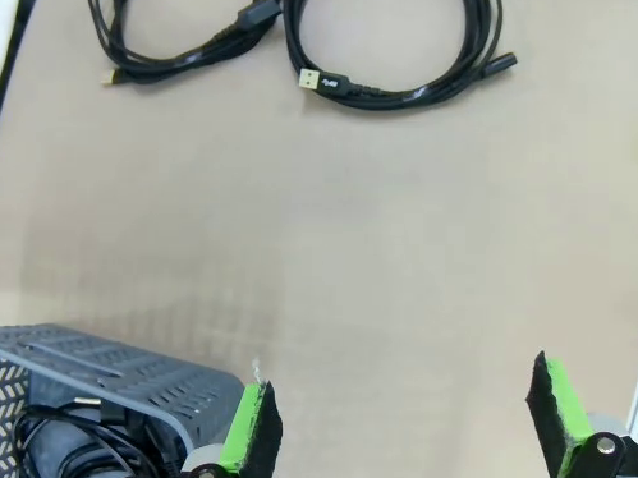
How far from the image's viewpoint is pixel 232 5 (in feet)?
1.138

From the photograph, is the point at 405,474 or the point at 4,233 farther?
the point at 4,233

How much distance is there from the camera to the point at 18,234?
36.1cm

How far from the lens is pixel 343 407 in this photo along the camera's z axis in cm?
31.5

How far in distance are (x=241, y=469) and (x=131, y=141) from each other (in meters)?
0.319

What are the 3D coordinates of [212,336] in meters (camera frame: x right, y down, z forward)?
(-0.078, 0.072, 0.331)

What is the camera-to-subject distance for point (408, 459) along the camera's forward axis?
1.004 ft

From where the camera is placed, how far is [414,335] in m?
0.312

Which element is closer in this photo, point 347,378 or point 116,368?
point 116,368

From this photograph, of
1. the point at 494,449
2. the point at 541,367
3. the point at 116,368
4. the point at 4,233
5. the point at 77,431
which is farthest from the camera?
the point at 4,233

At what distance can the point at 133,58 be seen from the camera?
0.341m

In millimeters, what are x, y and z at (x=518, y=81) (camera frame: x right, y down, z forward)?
(150, -119, 313)

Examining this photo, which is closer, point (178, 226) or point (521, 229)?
point (521, 229)

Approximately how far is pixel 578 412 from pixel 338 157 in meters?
0.259

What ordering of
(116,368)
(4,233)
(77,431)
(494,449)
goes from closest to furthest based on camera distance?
(116,368), (494,449), (77,431), (4,233)

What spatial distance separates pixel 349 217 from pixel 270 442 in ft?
0.721

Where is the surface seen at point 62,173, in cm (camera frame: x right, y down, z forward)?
(-22.3, -5.9, 35.8)

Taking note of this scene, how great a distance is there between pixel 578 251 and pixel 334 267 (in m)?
0.179

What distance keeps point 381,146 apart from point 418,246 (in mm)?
75

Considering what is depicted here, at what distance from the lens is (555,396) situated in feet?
0.329

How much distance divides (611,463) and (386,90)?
0.974ft

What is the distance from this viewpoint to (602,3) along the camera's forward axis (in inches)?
12.07

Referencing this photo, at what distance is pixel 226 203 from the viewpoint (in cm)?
33.6
